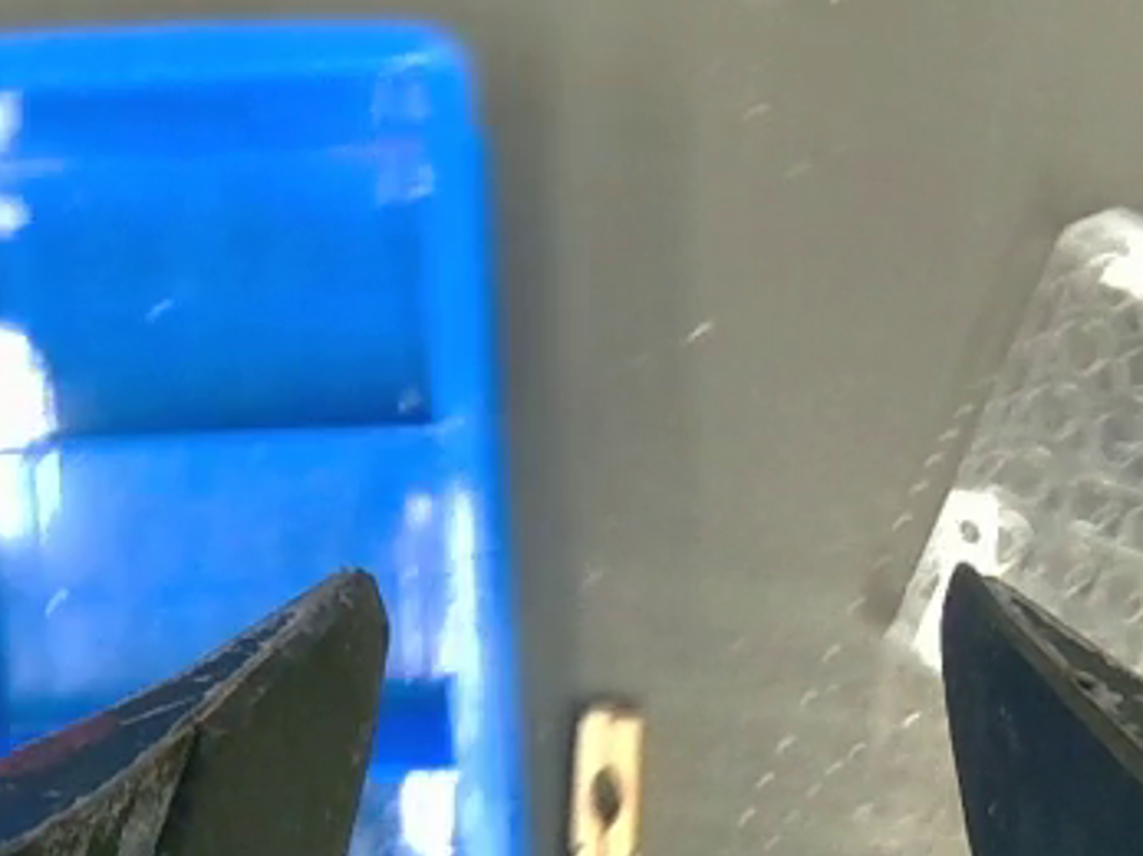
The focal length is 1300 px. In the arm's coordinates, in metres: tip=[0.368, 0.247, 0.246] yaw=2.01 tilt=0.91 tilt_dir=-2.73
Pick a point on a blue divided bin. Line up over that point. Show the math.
Blue divided bin: at (60, 347)
Spot straight below the gripper: (646, 527)
Error right in the image ~ -0.166 m
Error up in the image ~ 0.051 m
Image right, in the arm's axes = (cos(yaw), sin(yaw)) = (cos(2.01), sin(2.01)) = (-0.425, 0.905)
Image up, in the arm's axes = (-sin(yaw), cos(yaw)) = (-0.905, -0.425)
Move = error right * image right + error up * image up = -0.166 * (-0.425, 0.905) + 0.051 * (-0.905, -0.425) = (0.024, -0.172) m
Goal = tip + move = (0.368, 0.247) + (0.024, -0.172) = (0.392, 0.075) m
Distance to move = sqrt(0.024**2 + (-0.172)**2) = 0.174 m
Lined up before moving (within 0.02 m)? 0.174 >= 0.02, so no
